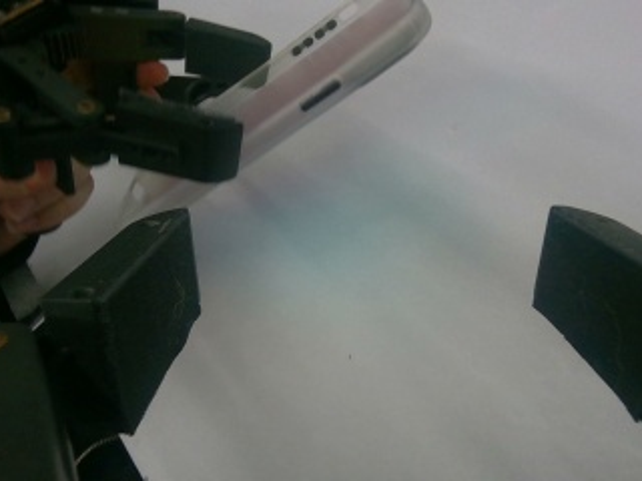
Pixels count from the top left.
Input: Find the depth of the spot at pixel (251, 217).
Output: It's about 27.0 cm away.
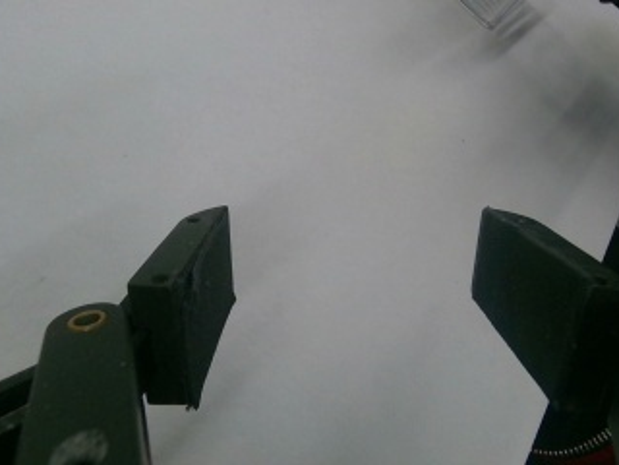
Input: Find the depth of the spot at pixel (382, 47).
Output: It's about 27.0 cm away.
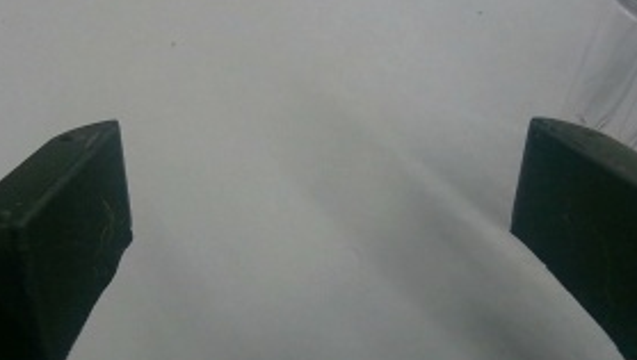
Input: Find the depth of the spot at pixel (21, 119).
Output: It's about 19.5 cm away.
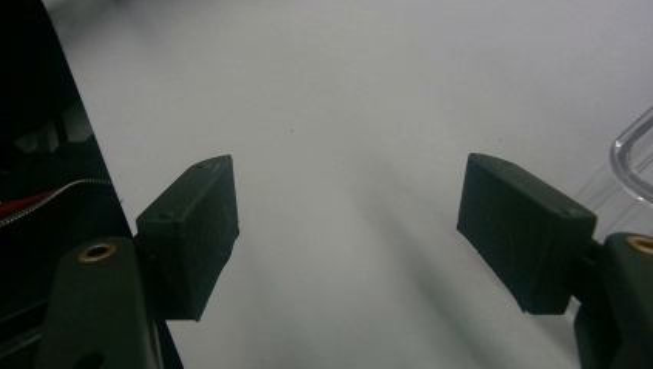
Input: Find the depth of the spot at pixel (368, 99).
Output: It's about 19.5 cm away.
